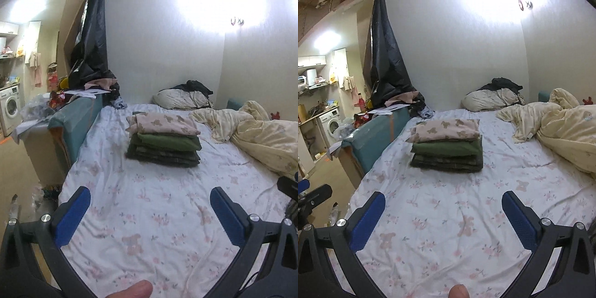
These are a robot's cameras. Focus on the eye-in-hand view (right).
From the look of it, the floral white bedsheet at [449, 218] is 40.6 centimeters from the camera.
The segment joining the spot at [454, 31] and the floral white bedsheet at [449, 218] has a length of 173.1 centimeters.
Comparing how far the spot at [454, 31] and the spot at [353, 161] are from the camera, the farther is the spot at [454, 31].
Looking at the spot at [377, 101] and the spot at [459, 86], what sits nearer the lens is the spot at [377, 101].
Between the spot at [503, 123] and the spot at [442, 109], the more distant from the lens is the spot at [442, 109].
From the lens, the spot at [425, 35] is about 119.9 centimeters away.
